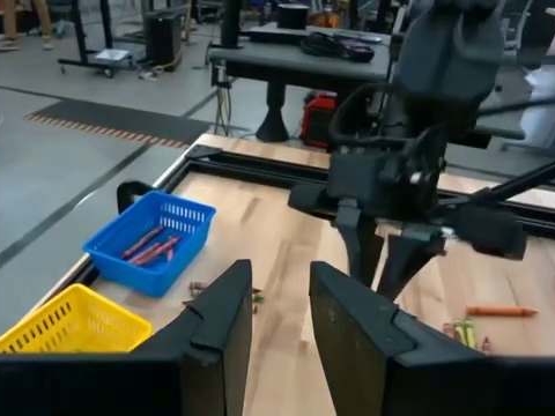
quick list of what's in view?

baskets, crayons, robot arm, gripper fingers, wooden table

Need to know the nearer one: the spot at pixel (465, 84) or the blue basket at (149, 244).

spot at pixel (465, 84)

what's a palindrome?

It's a word or phrase that reads the same forwards and backwards, like "level".

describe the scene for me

A wooden worktable in a lab or workshop, seen from just behind a pair of dark gripper fingers. Another dark robot arm reaches over the table, with plastic baskets and loose crayons around it. Behind the table there's a grey floor with equipment and cables.

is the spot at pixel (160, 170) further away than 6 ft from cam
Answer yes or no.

Yes

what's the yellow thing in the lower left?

a plastic basket

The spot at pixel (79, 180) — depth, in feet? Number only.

7.2

